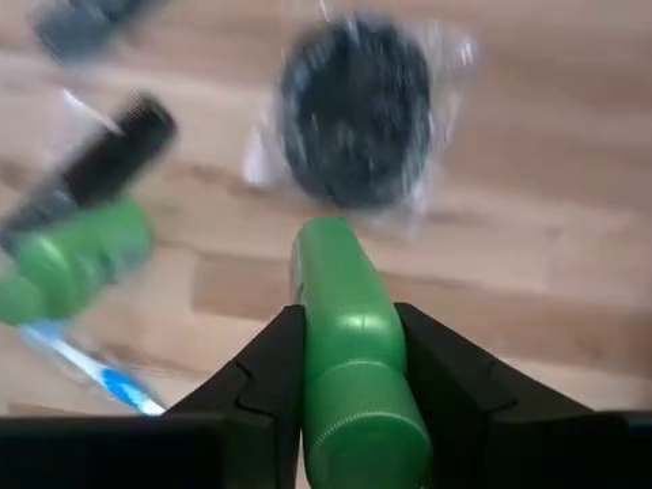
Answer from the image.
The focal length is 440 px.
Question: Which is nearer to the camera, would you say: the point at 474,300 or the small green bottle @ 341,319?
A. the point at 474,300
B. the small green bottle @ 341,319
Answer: B. the small green bottle @ 341,319

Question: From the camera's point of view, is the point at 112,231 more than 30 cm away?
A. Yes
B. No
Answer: B. No

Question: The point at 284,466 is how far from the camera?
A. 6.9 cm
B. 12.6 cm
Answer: A. 6.9 cm

